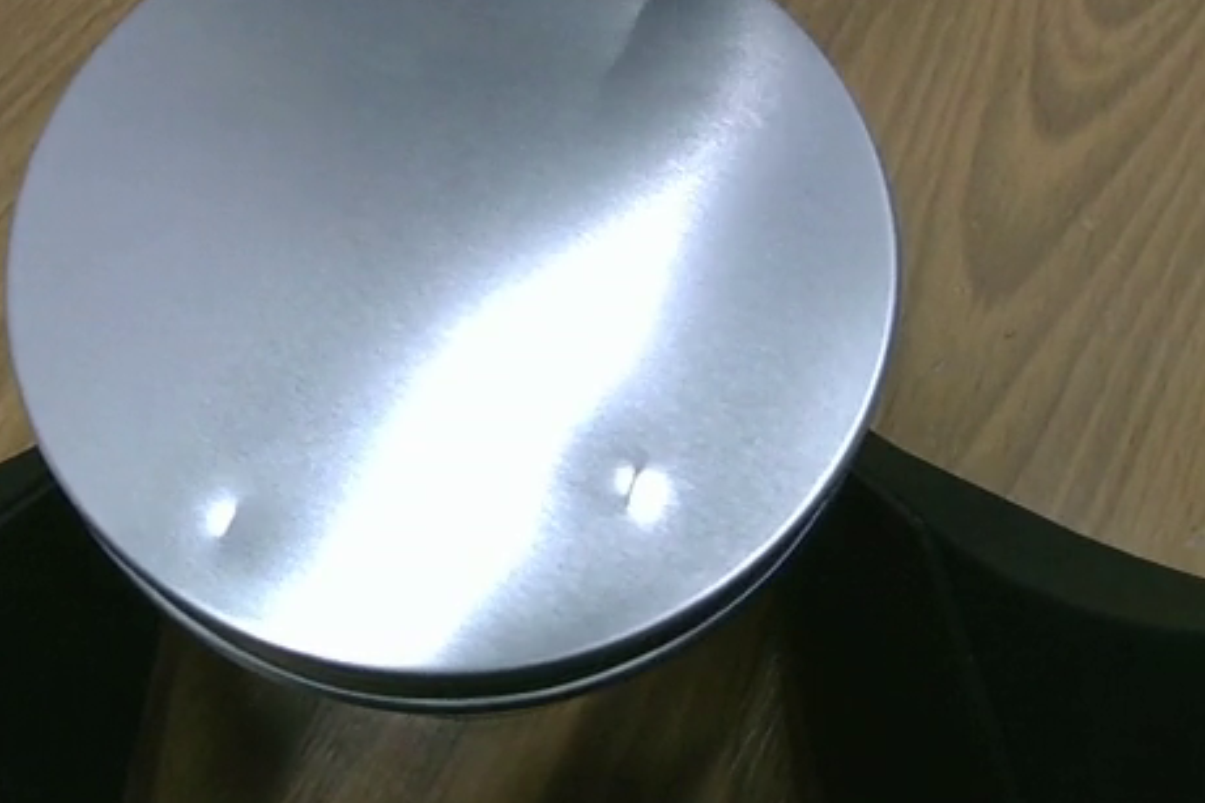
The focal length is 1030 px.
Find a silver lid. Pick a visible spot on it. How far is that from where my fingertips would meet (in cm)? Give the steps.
Where the fingertips would meet: at (472, 395), depth ~ 14.9 cm
Silver lid: at (453, 252), depth ~ 9.1 cm
Ahead = object depth - fingertip depth = 9.1 - 14.9 = -5.8 cm
Right of the fingertips ~ 0.1 cm
Down from the fingertips ~ -2.0 cm
Straight-line distance = sqrt(ahead**2 + right**2 + down**2) = sqrt((-5.8)**2 + 0.1**2 + (-2.0)**2) = 6.1 cm
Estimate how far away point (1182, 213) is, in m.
0.168
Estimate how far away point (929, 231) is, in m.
0.167
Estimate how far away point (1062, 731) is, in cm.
6.7
